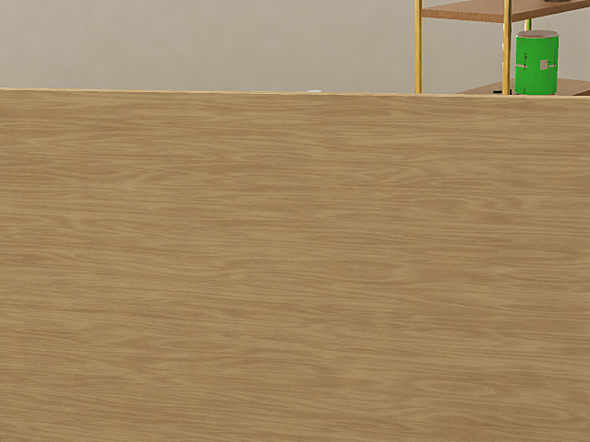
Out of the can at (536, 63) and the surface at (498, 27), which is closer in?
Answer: When the can at (536, 63) and the surface at (498, 27) are compared by distance to the camera, the closer is the can at (536, 63).
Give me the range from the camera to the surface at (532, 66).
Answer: The depth of the surface at (532, 66) is 187 centimetres.
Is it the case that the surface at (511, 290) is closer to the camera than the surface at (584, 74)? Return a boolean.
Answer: True
